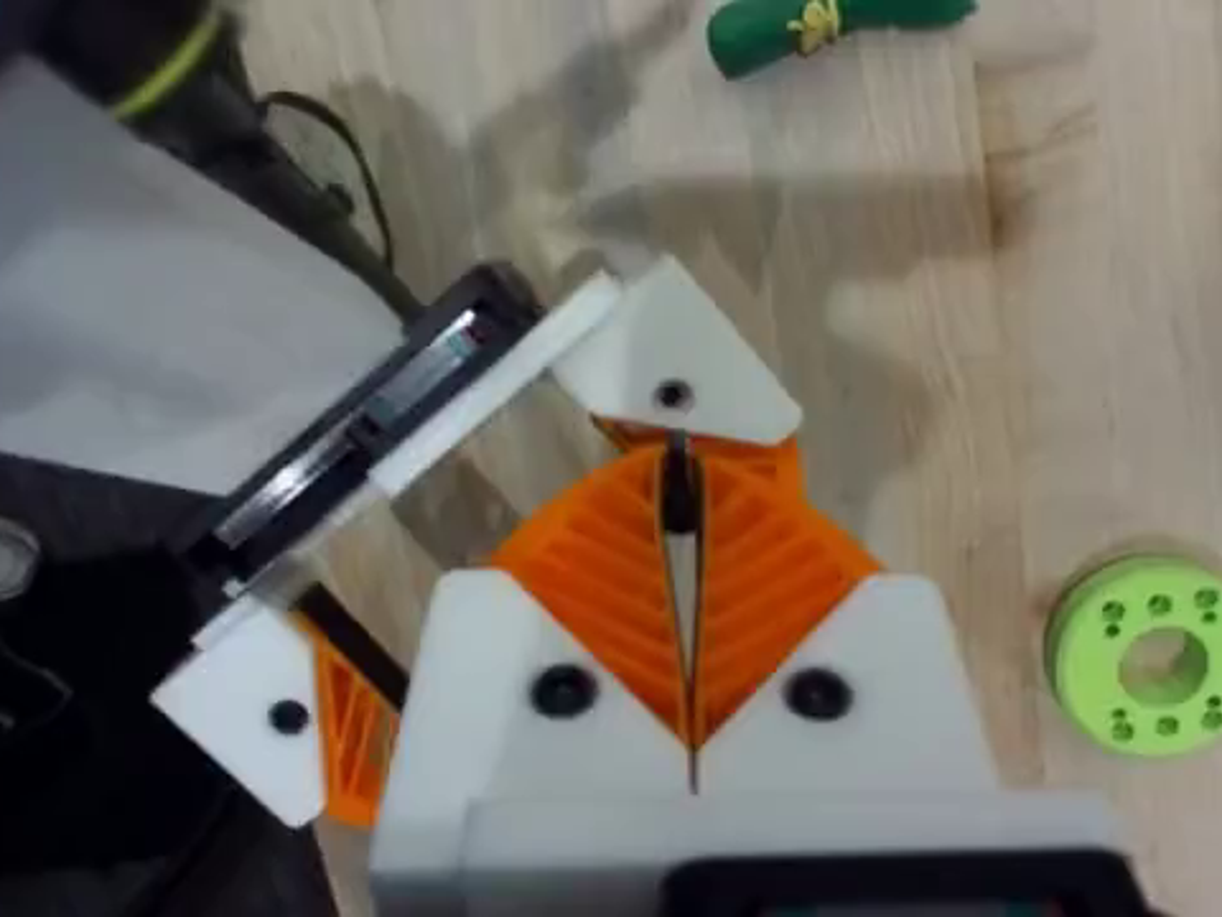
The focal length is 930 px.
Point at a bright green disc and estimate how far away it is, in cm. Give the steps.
Position in the image: (1154, 709)
Opposite edges: (1157, 556), (1157, 755)
Span in the image = 755 - 556 = 199 px
True span: about 9.0 cm
Distance = focal length * true span / span in the image = 930 * 9.0 / 199 = 42.1 cm
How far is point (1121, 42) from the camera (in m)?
0.36
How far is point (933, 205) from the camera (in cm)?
37.8
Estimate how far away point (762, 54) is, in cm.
35.1
